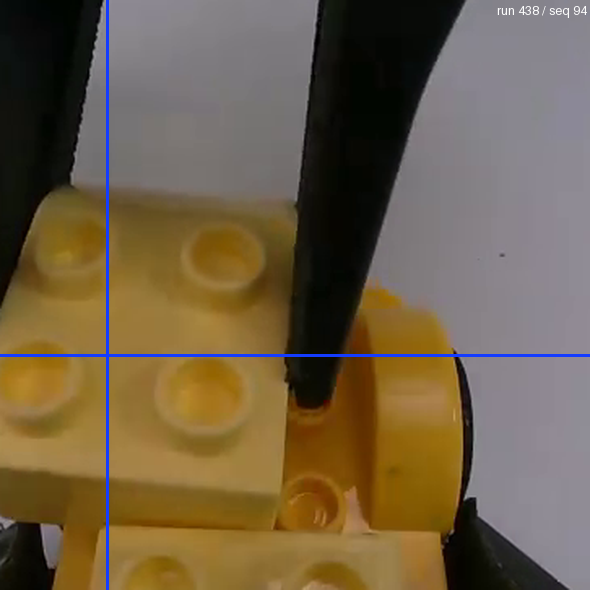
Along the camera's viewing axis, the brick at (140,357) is 6.9 centimeters out.
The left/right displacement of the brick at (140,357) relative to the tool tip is 1.0 centimeters to the left.
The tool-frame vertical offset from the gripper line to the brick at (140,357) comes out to 4.0 centimeters up.
